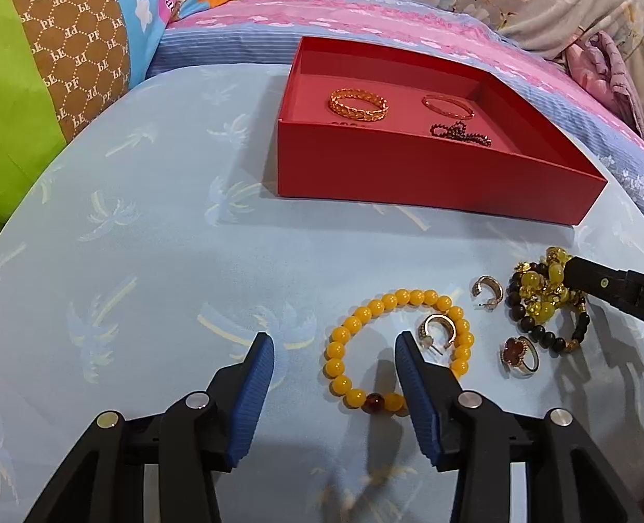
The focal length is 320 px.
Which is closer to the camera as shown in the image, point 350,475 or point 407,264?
point 350,475

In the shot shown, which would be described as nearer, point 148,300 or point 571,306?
point 148,300

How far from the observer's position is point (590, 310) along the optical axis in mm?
152

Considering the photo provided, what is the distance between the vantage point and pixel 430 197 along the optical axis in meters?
0.183

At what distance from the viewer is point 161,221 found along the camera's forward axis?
164mm

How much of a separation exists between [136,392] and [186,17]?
2.098ft

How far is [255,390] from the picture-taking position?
0.305ft

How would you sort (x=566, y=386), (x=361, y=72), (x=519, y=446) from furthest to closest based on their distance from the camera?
(x=361, y=72)
(x=566, y=386)
(x=519, y=446)

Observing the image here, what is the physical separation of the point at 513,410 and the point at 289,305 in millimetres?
115

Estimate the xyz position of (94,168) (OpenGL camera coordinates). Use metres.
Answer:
(-0.174, 0.070, -0.190)

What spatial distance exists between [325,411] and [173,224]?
0.410 ft

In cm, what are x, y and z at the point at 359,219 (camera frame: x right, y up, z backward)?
(2.1, 2.3, -17.9)

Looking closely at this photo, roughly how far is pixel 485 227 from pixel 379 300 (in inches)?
3.91

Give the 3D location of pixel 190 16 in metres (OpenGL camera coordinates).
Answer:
(-0.258, 0.466, -0.441)

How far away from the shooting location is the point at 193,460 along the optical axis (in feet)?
0.181

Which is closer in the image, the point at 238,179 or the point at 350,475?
the point at 350,475

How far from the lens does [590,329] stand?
0.143 m

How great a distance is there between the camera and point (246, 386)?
85 mm

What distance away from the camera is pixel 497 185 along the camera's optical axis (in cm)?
17.3

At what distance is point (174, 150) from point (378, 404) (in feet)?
0.694

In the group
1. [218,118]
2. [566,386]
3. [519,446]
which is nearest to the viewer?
[519,446]

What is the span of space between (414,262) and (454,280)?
0.024m

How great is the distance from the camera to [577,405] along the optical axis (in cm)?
11.3
